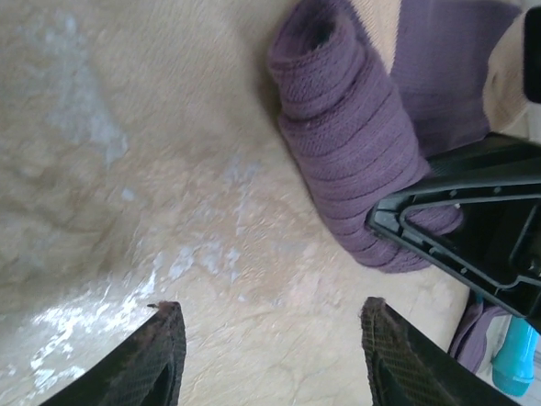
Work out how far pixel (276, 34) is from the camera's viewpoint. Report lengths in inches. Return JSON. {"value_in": 4.5}
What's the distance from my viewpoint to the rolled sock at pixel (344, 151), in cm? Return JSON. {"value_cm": 12.2}
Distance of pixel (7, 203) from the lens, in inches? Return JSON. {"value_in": 3.2}
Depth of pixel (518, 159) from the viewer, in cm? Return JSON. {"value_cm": 15.3}
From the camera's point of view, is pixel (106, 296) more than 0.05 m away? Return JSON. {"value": true}
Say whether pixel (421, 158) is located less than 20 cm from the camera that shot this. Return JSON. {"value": true}
